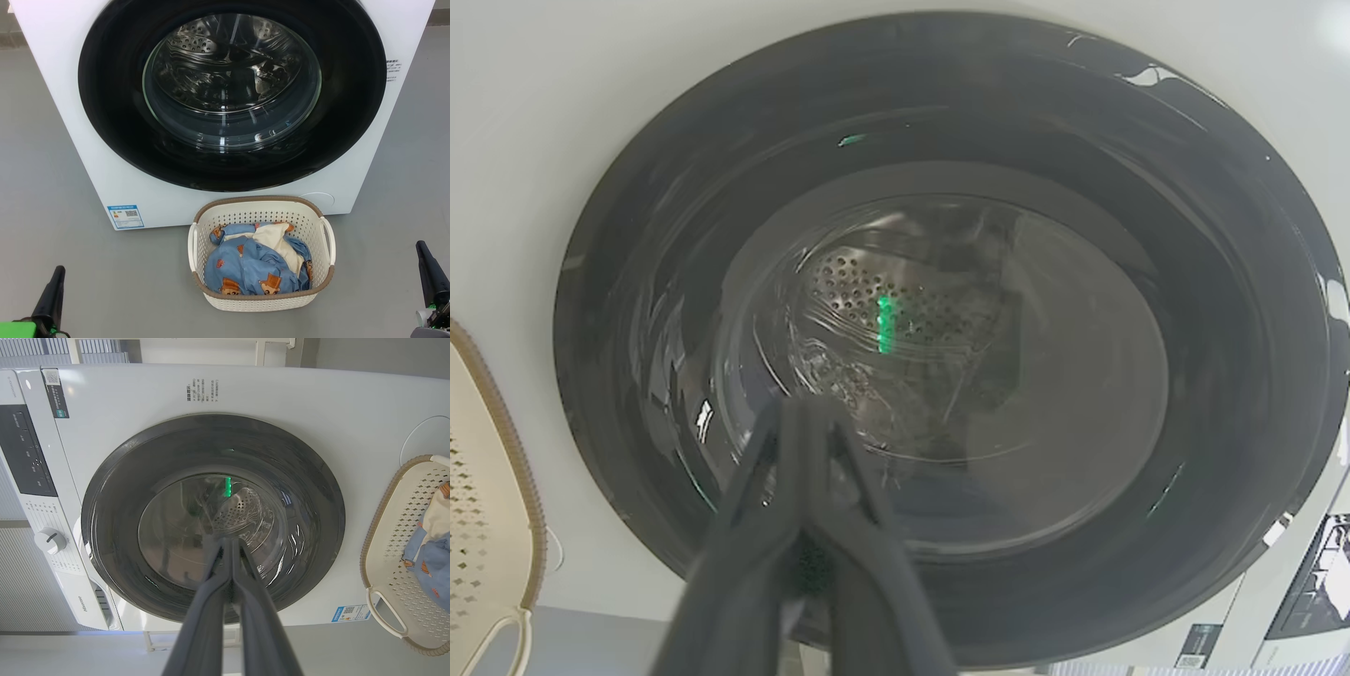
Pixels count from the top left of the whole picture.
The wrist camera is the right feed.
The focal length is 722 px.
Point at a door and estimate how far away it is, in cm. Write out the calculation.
Pixel: (652, 265)
Opposite edges: (585, 206), (1333, 449)
Size in the image = sqrt((1333 - 585)^2 + (449 - 206)^2) = 786 px
Physical size: about 43.3 cm
Depth = focal length * physical size / size in the image = 722 * 43.3 / 786 = 39.8 cm
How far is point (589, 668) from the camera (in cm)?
93.7
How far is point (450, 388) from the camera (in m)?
0.52
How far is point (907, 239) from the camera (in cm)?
44.5
